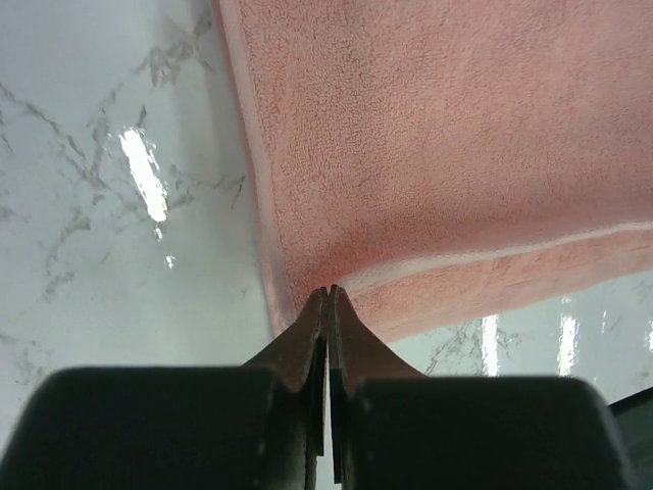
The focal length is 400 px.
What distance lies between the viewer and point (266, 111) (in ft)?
0.529

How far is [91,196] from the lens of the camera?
162 millimetres

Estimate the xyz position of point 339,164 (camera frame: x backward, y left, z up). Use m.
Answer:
(-0.174, -0.003, 0.035)

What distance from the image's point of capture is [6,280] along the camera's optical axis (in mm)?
163

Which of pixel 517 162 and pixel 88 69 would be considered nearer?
pixel 88 69

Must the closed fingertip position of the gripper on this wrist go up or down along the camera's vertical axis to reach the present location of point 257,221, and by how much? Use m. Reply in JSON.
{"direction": "up", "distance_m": 0.030}

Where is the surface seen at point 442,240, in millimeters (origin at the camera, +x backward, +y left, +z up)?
(-198, -54, 3)

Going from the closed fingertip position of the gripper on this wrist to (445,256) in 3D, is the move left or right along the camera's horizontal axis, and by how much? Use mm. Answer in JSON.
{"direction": "right", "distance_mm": 59}

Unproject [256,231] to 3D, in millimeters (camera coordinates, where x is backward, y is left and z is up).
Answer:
(-186, 35, 7)

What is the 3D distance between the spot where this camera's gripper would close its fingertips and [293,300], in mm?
44

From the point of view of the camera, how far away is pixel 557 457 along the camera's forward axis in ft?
0.097

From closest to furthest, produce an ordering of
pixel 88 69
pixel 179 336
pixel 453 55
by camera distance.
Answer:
pixel 88 69 → pixel 453 55 → pixel 179 336

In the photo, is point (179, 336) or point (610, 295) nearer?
point (179, 336)

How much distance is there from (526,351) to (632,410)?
14.0 centimetres

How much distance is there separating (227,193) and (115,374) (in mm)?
149

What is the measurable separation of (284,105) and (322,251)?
0.065m

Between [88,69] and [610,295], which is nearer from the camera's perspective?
[88,69]

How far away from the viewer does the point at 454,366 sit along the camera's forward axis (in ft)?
0.824

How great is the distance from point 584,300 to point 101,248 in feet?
0.935

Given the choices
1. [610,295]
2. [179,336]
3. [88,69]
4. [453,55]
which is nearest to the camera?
[88,69]

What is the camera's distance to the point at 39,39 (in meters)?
0.140

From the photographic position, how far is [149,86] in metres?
0.155

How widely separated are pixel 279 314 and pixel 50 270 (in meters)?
0.101

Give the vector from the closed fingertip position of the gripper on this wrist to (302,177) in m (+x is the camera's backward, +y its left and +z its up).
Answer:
(-0.023, 0.011, 0.048)

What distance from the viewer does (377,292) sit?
0.657 ft

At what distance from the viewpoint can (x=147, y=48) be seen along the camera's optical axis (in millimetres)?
150

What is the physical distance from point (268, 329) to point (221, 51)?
0.424 ft
